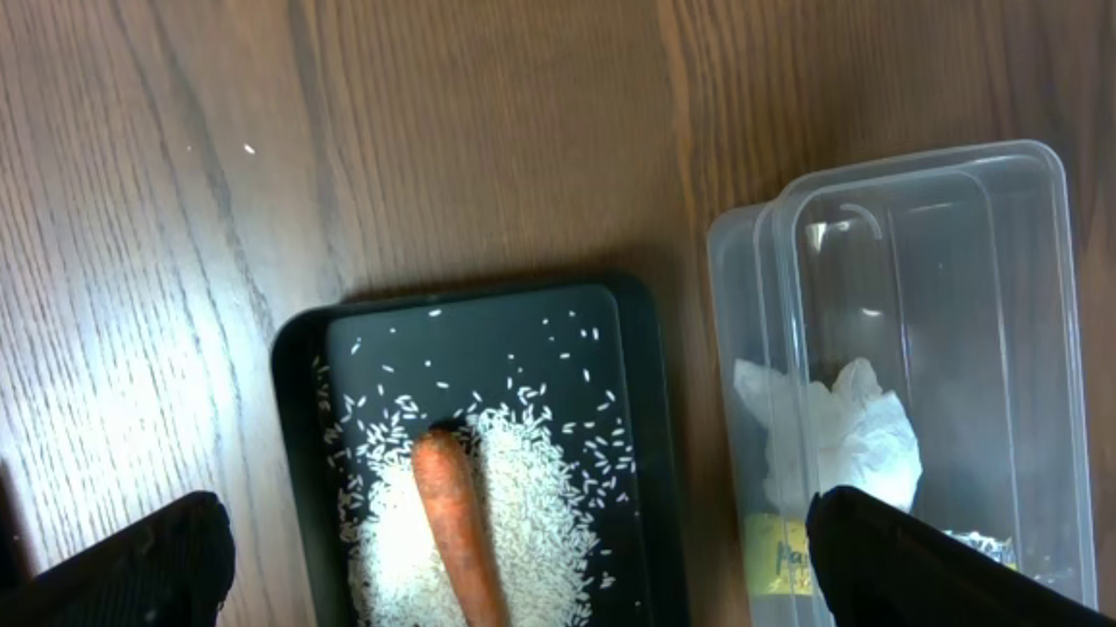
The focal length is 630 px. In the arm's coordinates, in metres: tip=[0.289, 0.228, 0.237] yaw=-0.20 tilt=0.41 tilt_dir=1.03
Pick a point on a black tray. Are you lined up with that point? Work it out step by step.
Black tray: at (483, 340)
Where the gripper would land: (448, 330)
Error right in the image ≈ 0.018 m
Error up in the image ≈ -0.005 m
Image right, in the arm's axes = (cos(yaw), sin(yaw)) = (cos(-0.20), sin(-0.20)) = (0.980, -0.199)
Image up, in the arm's axes = (-sin(yaw), cos(yaw)) = (0.199, 0.980)
Move = error right × image right + error up × image up = 0.018 × (0.980, -0.199) + (-0.005) × (0.199, 0.980) = (0.017, -0.008) m
New position = tip + move = (0.289, 0.228) + (0.017, -0.008) = (0.306, 0.220) m
Distance to move = √(0.017² + (-0.008)²) = 0.019 m
Lined up (within 0.02 m)? 0.019 < 0.02, so yes
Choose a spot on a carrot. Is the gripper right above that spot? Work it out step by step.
Carrot: at (441, 467)
Where the gripper would land: (448, 330)
Error right in the image ≈ -0.005 m
Error up in the image ≈ -0.067 m
Image right, in the arm's axes = (cos(yaw), sin(yaw)) = (cos(-0.20), sin(-0.20)) = (0.980, -0.199)
Image up, in the arm's axes = (-sin(yaw), cos(yaw)) = (0.199, 0.980)
Move = error right × image right + error up × image up = -0.005 × (0.980, -0.199) + (-0.067) × (0.199, 0.980) = (-0.018, -0.065) m
New position = tip + move = (0.289, 0.228) + (-0.018, -0.065) = (0.271, 0.163) m
Distance to move = √((-0.018)² + (-0.065)²) = 0.067 m
Lined up (within 0.02 m)? 0.067 ≥ 0.02, so no
